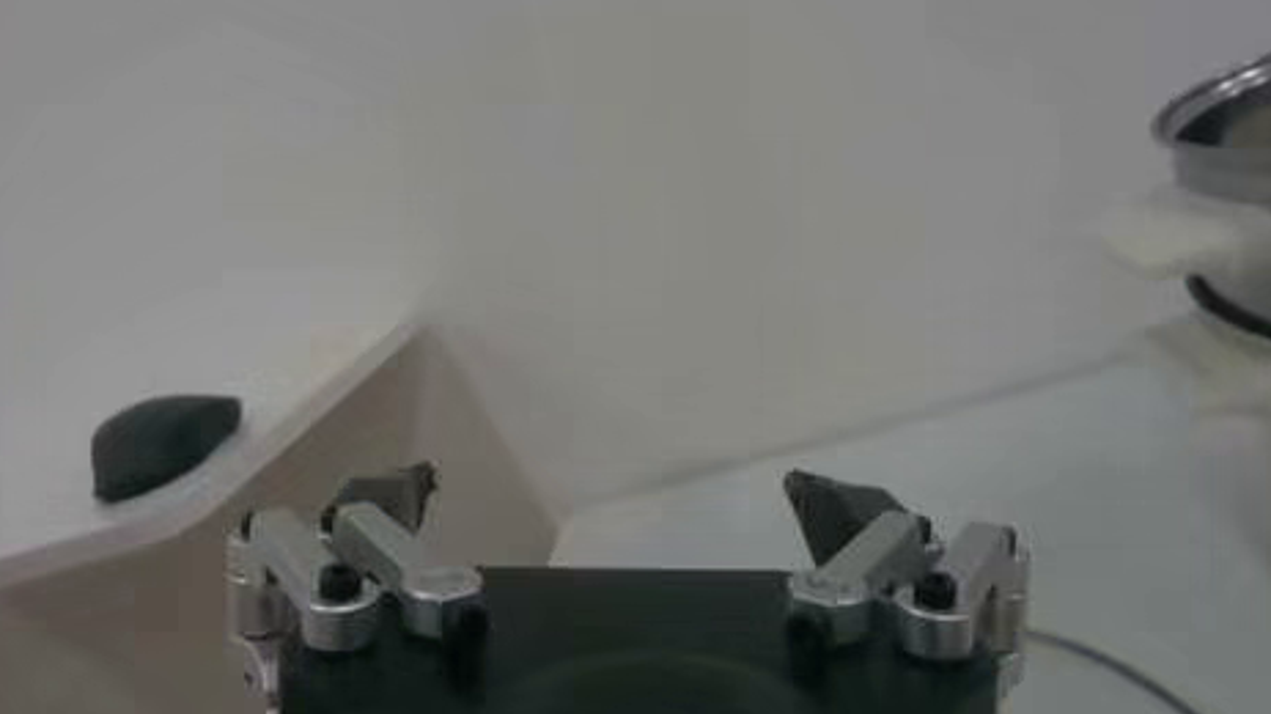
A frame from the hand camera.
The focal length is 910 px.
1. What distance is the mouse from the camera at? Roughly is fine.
49 centimeters.
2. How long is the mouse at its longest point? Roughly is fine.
9 centimeters.
